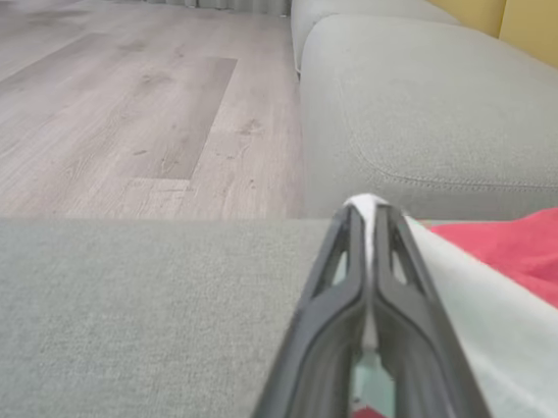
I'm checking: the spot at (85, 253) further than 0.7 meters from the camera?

No

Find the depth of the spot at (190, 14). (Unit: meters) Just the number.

3.107

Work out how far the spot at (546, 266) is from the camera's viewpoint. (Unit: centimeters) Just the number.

27.9

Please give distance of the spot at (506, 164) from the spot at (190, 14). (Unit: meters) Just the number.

2.903

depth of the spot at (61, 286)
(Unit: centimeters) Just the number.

30.6

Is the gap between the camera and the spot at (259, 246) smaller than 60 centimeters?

Yes

